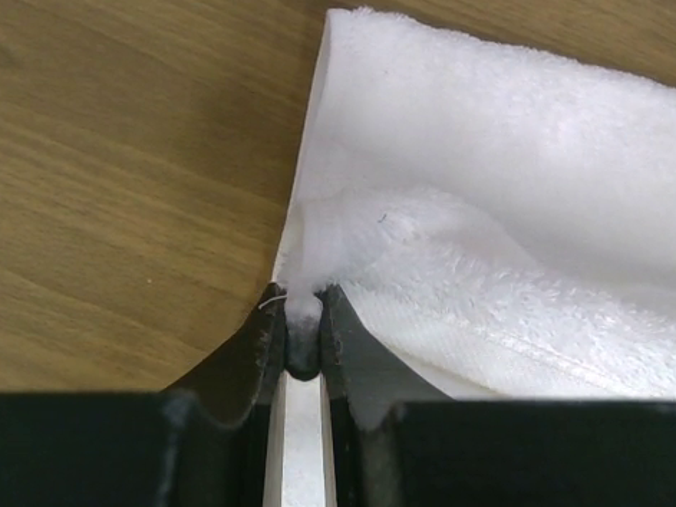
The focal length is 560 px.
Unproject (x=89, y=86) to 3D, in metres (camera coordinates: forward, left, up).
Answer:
(0.216, 0.100, 0.067)

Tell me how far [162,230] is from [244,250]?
0.04m

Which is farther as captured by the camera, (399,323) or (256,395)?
(399,323)

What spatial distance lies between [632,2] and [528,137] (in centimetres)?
7.8

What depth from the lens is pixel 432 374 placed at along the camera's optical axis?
23.3cm

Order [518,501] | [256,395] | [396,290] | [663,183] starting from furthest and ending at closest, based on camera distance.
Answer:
1. [663,183]
2. [396,290]
3. [256,395]
4. [518,501]

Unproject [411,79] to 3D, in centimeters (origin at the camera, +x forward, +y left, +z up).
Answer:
(21.9, -2.8, 6.9)

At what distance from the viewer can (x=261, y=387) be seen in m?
0.08

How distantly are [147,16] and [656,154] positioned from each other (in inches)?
8.55

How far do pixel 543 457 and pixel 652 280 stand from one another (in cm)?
24.6

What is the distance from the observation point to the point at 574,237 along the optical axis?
0.24 m

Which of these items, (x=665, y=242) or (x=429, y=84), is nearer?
(x=429, y=84)

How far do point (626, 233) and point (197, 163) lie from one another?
18.3cm

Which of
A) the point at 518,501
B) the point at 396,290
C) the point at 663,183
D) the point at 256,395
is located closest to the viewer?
the point at 518,501

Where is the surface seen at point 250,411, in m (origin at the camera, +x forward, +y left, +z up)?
(0.068, 0.011, -0.019)

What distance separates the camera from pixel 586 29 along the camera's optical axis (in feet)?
0.78

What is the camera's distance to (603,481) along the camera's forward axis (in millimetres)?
32

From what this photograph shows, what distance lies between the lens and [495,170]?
23.1 centimetres

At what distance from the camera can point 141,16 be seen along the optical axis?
0.706 ft

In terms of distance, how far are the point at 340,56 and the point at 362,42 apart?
1.0cm

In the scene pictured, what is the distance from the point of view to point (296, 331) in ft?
0.41

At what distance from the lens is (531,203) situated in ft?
0.77

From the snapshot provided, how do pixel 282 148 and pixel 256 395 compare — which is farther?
pixel 282 148
